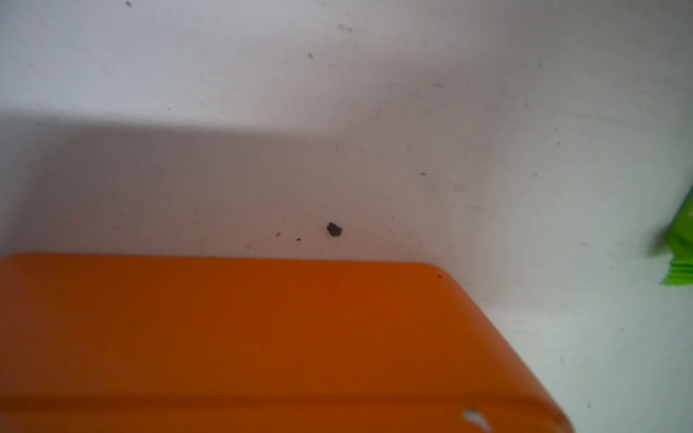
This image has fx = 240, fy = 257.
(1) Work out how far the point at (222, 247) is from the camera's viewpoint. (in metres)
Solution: 0.089 metres
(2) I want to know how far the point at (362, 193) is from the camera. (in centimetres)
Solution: 8.7 centimetres
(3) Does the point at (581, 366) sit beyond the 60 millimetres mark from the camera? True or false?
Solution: True
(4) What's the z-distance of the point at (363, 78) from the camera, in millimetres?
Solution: 76 millimetres
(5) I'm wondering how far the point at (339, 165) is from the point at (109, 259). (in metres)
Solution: 0.084 metres
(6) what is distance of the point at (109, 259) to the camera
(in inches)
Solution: 3.3 inches
